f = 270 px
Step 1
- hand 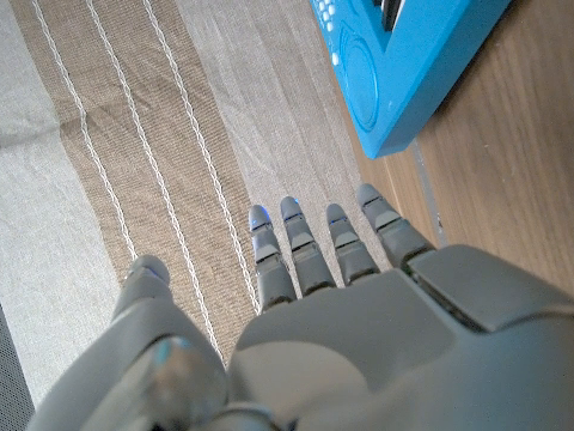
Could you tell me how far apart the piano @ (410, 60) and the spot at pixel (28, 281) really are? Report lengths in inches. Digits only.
31.0

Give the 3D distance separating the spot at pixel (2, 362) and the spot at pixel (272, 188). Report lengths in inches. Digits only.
54.5

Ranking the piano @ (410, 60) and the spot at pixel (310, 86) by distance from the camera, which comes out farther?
spot at pixel (310, 86)

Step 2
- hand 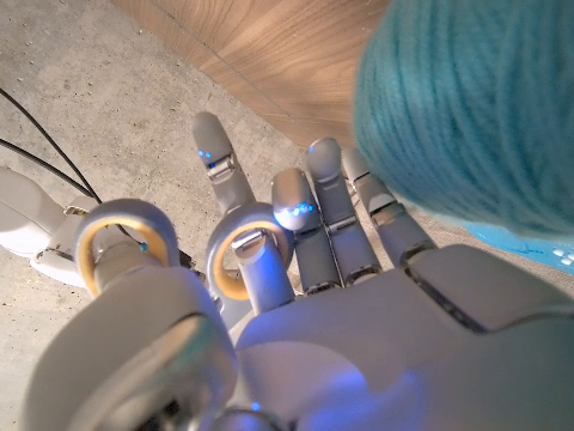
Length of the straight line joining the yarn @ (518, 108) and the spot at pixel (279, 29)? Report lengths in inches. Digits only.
10.9

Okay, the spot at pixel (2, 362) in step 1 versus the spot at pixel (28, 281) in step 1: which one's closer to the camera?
spot at pixel (28, 281) in step 1

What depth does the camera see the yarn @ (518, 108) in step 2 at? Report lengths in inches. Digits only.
2.4

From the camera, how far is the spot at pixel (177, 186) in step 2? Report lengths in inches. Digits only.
28.9

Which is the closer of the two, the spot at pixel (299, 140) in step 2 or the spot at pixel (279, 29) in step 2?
spot at pixel (279, 29) in step 2

